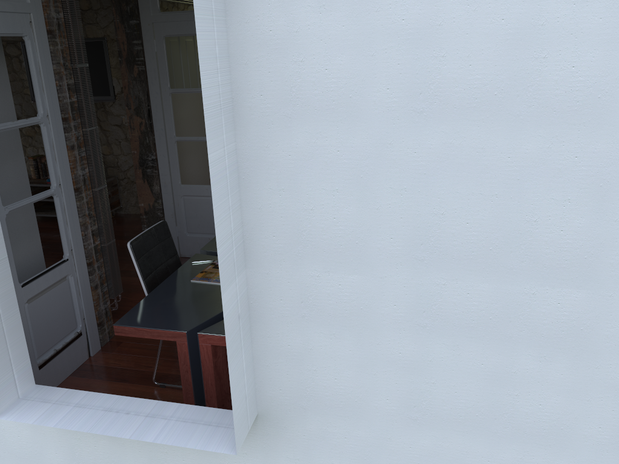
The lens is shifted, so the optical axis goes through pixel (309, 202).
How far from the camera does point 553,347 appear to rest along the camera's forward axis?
5.25ft

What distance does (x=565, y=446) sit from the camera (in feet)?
5.52

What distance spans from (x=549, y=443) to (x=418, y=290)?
65 centimetres

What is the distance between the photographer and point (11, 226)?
3.35 m

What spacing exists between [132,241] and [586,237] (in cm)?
238

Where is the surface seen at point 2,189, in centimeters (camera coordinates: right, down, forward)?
(-188, -8, 328)

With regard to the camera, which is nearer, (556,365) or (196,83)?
(556,365)

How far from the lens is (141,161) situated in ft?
16.6

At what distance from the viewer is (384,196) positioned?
5.21 feet

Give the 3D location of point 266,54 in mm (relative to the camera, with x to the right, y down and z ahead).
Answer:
(-125, -427, 1550)

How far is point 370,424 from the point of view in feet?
6.01

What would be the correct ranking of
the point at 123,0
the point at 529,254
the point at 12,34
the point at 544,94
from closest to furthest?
the point at 544,94
the point at 529,254
the point at 12,34
the point at 123,0

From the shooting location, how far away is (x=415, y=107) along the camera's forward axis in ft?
4.90

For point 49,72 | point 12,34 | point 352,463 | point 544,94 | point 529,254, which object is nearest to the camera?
point 544,94

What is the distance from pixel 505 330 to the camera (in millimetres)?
1619

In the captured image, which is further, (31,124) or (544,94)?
(31,124)

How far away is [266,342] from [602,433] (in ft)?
3.57

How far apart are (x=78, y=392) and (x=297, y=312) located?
3.27 ft

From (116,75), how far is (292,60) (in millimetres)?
5261

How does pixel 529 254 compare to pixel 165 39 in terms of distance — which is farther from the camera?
pixel 165 39

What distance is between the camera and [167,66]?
471 centimetres

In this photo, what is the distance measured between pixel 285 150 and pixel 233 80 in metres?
0.26

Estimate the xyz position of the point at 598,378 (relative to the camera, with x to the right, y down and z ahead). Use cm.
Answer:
(86, 53, 159)
